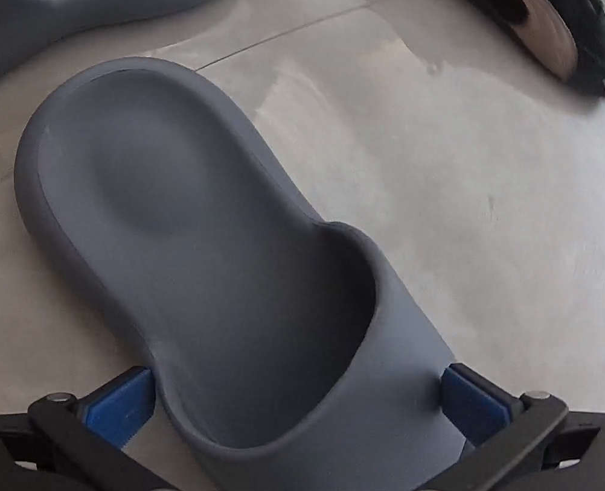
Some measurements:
(1) What's the range from the camera to point (514, 28)? Tell me briefly.
Solution: About 27.4cm from the camera.
(2) Camera-to-point (183, 213) range? Tell me briefly.
Solution: Around 15.8cm.
(3) Depth comparison between point (294, 464) and point (171, 262): which is farther? Answer in a sentence.
Solution: Point (171, 262) is further.
(4) Let me check the distance from point (380, 2) to point (346, 101). Answer in a sentence.
Solution: My estimate is 8.7cm.
(5) Say whether point (332, 187) sits closer to the lens than point (380, 2) does. True or false?
Solution: True
(6) What's the depth of point (346, 101) in this frame? Tell me briefly.
Solution: 23.5cm from the camera.
(7) Point (294, 464) and point (332, 187): distance? Tell me briefly.
Solution: Best guess: 14.2cm.
